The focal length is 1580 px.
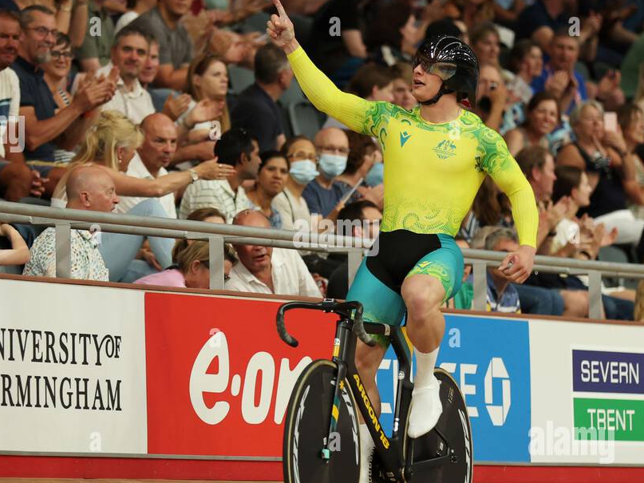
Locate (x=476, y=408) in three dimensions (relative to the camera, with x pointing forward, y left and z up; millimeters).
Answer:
(9848, -965, -1045)

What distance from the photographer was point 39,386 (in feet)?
26.6

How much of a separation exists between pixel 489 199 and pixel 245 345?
2.98 m

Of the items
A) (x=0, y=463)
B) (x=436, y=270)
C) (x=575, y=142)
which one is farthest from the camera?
(x=575, y=142)

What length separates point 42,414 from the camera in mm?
8114

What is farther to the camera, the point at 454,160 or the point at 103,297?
the point at 103,297

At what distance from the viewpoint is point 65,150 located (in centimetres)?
1022

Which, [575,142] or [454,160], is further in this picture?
[575,142]

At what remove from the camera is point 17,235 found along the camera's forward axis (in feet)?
28.0

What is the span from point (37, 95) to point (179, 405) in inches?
103

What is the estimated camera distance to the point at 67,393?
8193 millimetres

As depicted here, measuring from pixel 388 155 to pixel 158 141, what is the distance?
3.43 metres

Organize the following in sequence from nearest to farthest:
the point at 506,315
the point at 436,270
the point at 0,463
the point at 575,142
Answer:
1. the point at 436,270
2. the point at 0,463
3. the point at 506,315
4. the point at 575,142

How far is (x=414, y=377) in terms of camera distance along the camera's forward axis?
758 cm

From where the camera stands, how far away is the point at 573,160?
507 inches

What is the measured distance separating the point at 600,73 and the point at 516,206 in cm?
950

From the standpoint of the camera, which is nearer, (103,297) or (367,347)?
(367,347)

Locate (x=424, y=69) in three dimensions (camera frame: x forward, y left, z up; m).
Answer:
(6.75, -0.44, 0.74)

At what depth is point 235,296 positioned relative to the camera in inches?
353

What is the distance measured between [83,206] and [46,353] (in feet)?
3.41

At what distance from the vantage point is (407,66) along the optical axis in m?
11.9

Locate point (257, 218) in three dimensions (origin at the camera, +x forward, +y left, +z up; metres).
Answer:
(9.70, 0.40, 0.14)

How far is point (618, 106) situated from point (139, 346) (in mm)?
8047
